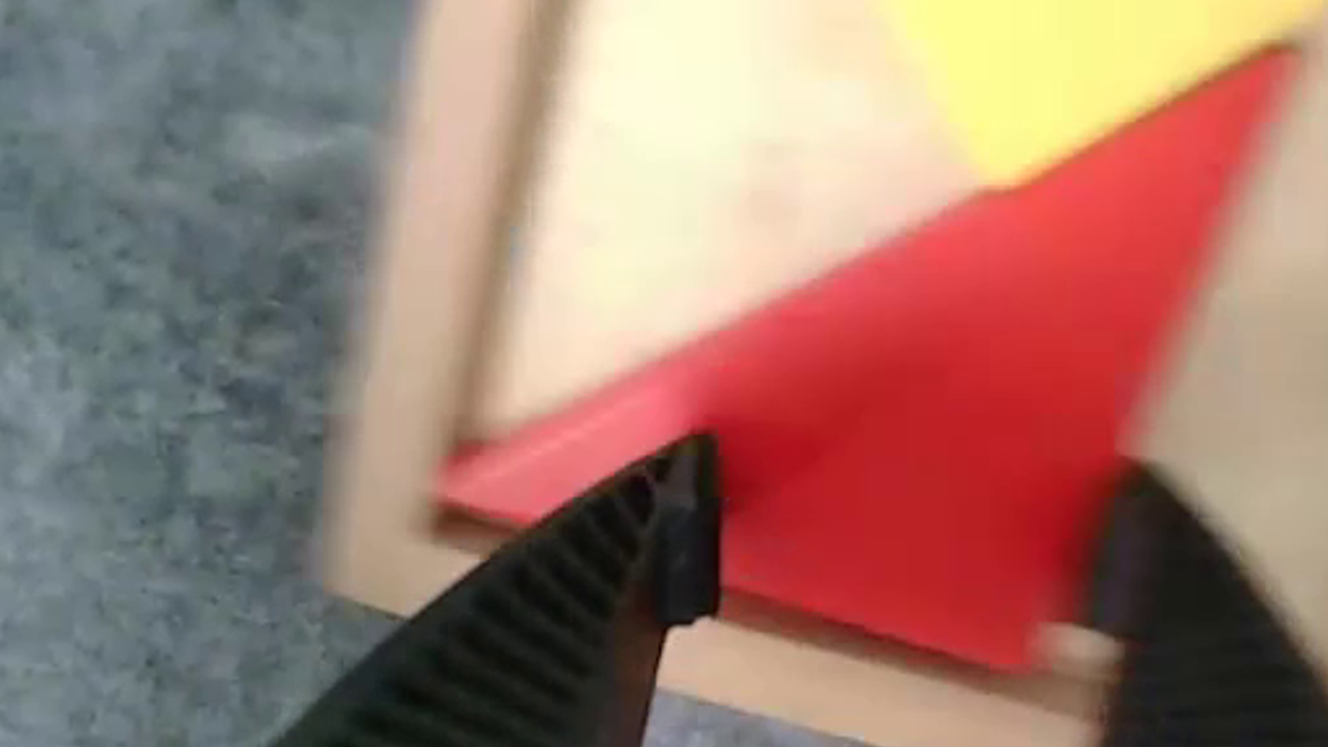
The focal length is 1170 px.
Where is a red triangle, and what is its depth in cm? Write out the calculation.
Position in the image: (917, 417)
Endpoints: (858, 259), (1042, 621)
Size in the image = √((1042 - 858)² + (621 - 259)²) = 406 px
Physical size ≈ 4.4 cm
Depth = focal length × physical size / size in the image = 1170 × 4.4 / 406 = 12.7 cm
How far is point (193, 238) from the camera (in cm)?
12.9
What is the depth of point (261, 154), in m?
0.126
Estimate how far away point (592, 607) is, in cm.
9.9
